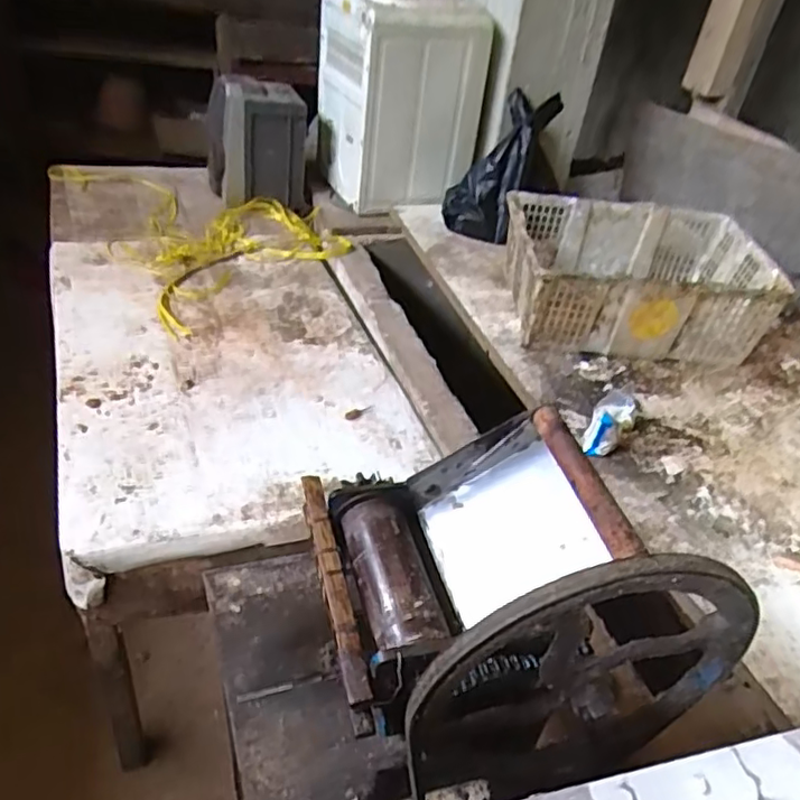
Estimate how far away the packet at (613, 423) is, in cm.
104.5
